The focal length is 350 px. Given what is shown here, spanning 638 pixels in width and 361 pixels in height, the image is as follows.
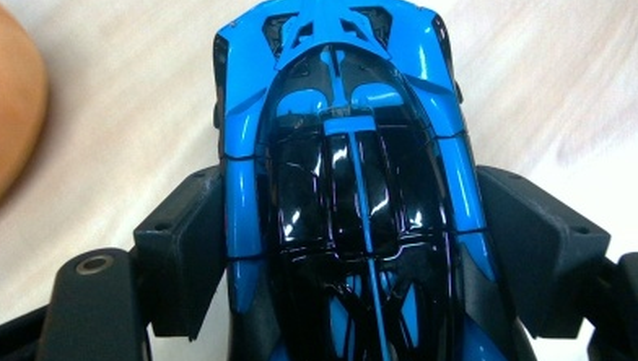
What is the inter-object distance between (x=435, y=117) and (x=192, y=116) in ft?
0.429

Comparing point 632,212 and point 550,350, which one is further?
point 632,212

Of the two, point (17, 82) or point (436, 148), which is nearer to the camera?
point (436, 148)

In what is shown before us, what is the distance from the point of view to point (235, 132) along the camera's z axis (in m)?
0.087

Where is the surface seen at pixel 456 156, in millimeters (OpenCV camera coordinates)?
(33, -6, 84)

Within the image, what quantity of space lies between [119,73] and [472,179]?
0.192 meters

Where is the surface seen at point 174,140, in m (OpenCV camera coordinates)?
(-0.072, -0.020, 0.175)

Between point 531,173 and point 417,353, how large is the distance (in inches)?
4.16

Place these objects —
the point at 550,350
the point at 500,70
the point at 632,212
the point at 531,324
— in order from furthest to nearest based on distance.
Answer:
the point at 500,70
the point at 632,212
the point at 550,350
the point at 531,324

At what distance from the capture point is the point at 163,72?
18.9cm

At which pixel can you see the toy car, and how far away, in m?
[349, 182], 0.080 m

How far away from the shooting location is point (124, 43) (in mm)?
199

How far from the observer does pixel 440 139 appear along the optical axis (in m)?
0.085

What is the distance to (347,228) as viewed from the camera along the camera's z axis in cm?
7.7

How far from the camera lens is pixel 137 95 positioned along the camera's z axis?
0.187 meters

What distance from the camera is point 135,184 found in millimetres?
171

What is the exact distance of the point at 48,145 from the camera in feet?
0.612
